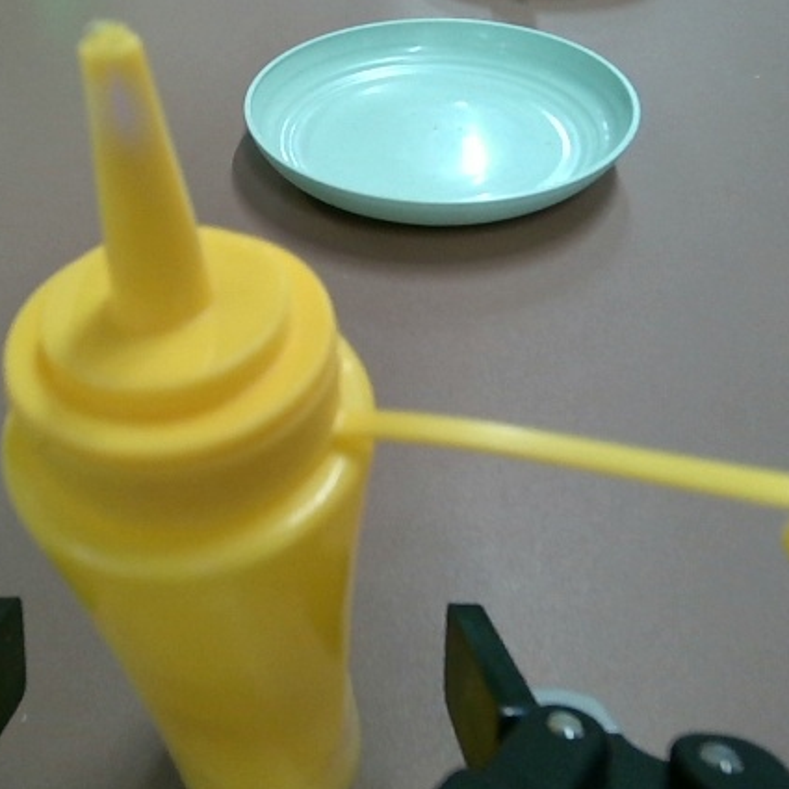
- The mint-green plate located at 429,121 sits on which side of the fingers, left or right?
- Right.
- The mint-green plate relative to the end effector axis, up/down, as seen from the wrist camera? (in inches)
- 6.3 inches up.
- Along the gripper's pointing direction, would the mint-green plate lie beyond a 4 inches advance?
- Yes.
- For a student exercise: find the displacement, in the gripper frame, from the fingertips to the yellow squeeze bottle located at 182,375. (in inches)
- 0.0 inches left / 2.7 inches up / 3.4 inches back.
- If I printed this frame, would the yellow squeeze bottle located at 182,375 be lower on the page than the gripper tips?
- No.
